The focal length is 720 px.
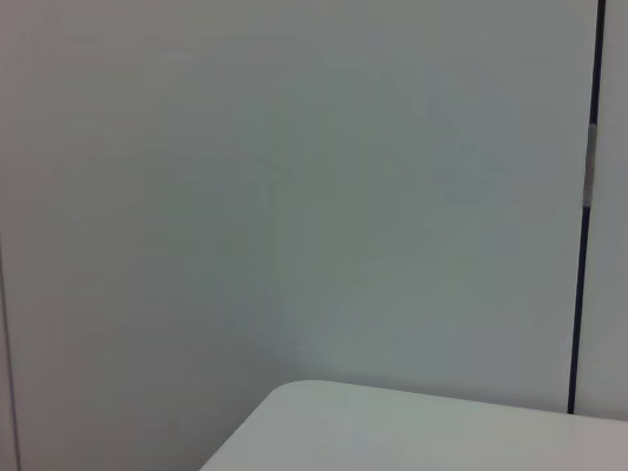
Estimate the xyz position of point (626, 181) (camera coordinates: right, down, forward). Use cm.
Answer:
(16.7, -2.9, 39.6)

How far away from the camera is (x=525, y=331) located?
0.427m

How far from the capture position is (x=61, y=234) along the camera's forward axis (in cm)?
50.7

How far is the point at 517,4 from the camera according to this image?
39.1 cm

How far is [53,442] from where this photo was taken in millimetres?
546

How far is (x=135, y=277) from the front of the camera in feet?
1.629

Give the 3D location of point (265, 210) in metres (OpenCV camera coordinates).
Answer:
(-0.031, -0.016, 0.458)

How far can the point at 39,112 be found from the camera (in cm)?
49.2

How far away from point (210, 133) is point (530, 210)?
0.655 ft

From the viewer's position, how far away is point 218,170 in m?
0.461

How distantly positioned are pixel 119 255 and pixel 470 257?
9.35 inches

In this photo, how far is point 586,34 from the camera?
1.266ft

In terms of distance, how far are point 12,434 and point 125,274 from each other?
0.574ft

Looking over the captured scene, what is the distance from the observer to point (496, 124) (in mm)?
407

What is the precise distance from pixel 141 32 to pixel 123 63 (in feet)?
0.077

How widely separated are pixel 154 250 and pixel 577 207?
269 mm

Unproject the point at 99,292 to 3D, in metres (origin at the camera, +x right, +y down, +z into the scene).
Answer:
(-0.153, 0.040, 0.508)

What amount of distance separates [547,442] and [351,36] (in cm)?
25.0
